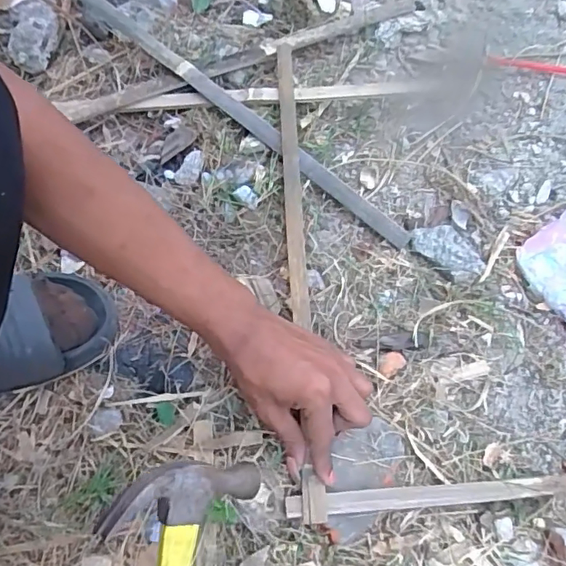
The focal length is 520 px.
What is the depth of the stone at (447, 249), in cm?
52.3
